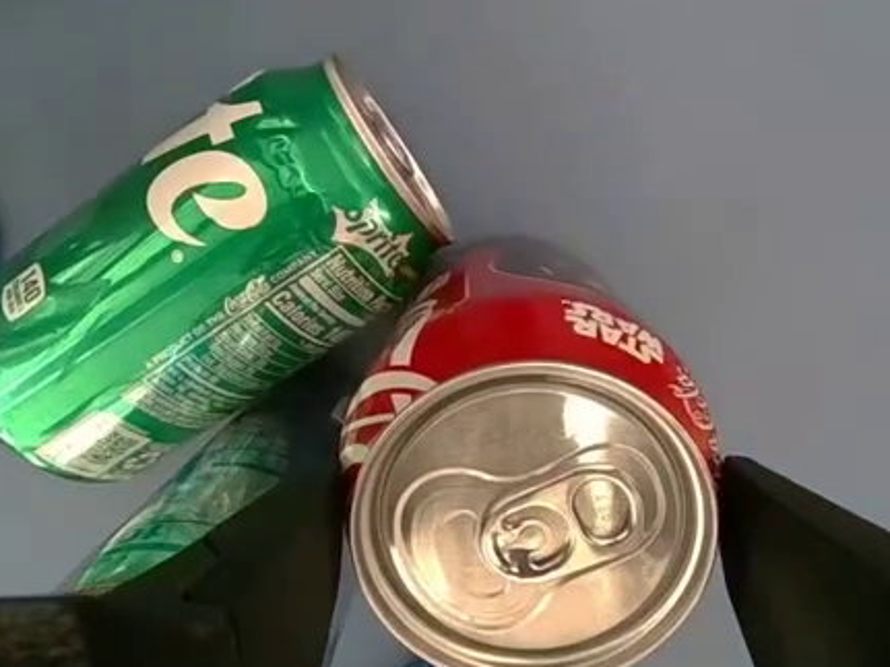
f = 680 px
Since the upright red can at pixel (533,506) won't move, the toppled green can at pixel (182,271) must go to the right in the image to meet it.
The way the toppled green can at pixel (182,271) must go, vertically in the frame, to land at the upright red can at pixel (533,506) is down.
